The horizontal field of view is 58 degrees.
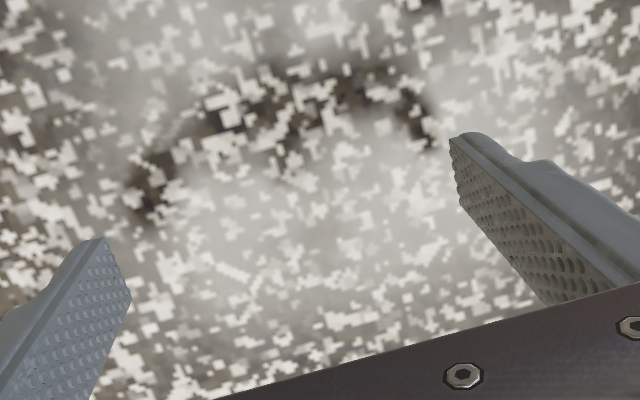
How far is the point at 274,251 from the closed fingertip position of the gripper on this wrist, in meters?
0.038

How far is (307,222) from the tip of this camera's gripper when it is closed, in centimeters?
3.3

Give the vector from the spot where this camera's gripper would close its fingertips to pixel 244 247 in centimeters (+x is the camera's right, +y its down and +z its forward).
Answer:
(-1.8, 1.1, 3.4)

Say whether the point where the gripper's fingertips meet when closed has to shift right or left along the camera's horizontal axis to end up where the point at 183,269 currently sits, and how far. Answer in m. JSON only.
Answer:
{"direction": "left", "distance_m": 0.041}

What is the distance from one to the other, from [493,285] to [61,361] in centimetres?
16.3

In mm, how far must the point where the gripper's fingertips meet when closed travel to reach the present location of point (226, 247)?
43

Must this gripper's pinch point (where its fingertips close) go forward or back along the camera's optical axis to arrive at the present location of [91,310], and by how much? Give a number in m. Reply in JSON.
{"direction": "back", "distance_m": 0.026}

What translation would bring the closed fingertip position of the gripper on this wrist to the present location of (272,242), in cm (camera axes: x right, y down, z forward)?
(-0.7, 0.9, 3.4)

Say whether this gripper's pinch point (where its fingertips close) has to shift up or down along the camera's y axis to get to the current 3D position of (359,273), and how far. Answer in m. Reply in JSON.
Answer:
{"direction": "down", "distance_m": 0.022}

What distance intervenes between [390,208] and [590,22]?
95 millimetres

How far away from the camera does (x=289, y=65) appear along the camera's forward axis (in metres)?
0.198

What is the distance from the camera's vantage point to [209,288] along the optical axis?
224 millimetres

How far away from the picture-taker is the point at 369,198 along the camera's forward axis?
0.710ft

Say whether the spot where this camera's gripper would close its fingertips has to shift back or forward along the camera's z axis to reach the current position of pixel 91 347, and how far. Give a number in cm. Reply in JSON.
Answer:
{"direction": "back", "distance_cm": 3.2}

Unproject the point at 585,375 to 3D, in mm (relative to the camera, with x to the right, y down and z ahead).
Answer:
(28, 19, 62)

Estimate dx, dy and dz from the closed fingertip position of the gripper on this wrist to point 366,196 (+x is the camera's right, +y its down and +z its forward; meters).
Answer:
(0.028, -0.008, 0.031)

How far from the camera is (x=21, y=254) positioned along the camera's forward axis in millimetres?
213

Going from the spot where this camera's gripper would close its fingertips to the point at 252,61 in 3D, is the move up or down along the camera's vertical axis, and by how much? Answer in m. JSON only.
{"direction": "up", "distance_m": 0.053}

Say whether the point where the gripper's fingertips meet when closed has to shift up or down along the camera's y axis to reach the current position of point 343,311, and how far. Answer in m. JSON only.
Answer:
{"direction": "down", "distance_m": 0.038}

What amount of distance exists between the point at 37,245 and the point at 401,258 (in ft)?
0.446
